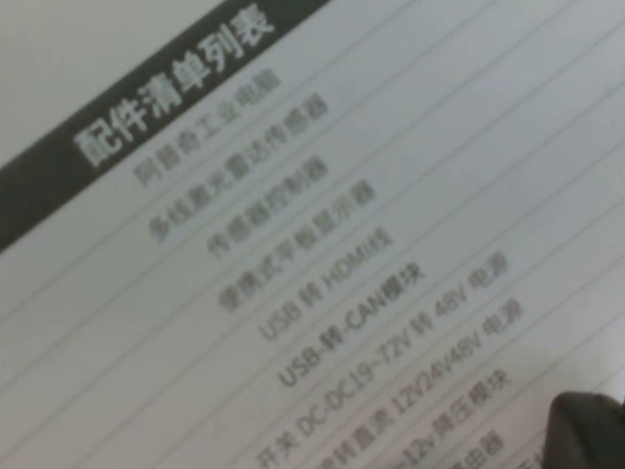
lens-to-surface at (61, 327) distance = 11.2 centimeters
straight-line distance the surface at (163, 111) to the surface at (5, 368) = 3.6 centimeters
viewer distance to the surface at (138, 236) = 11.4 centimeters
